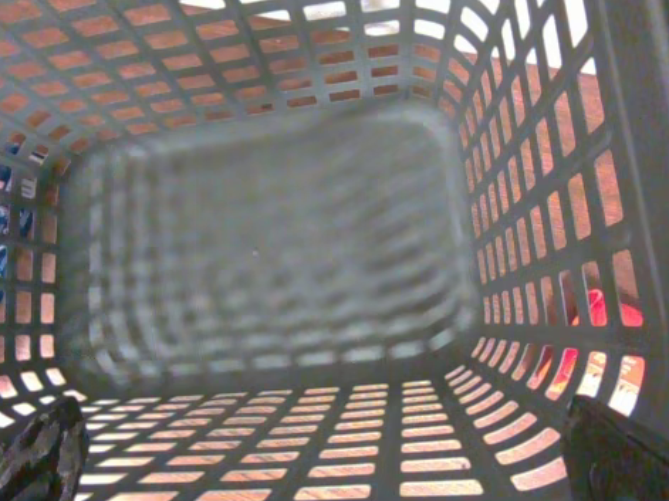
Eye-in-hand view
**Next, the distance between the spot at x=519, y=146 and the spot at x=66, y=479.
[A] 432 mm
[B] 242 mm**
[B] 242 mm

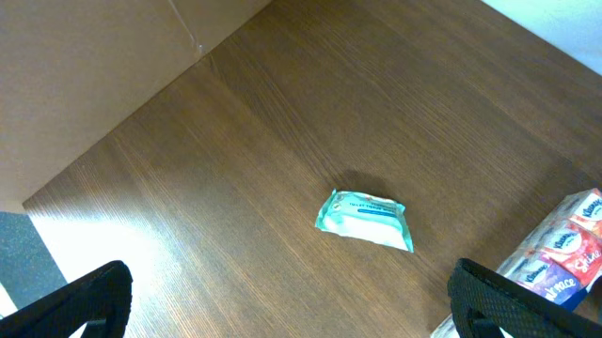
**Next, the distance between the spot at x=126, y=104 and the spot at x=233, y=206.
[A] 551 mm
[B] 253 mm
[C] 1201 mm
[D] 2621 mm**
[B] 253 mm

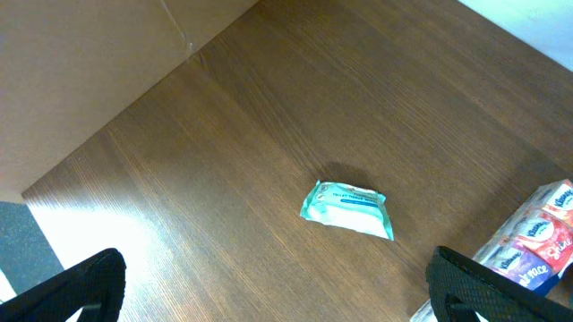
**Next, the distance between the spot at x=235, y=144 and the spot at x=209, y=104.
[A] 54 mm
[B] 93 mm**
[B] 93 mm

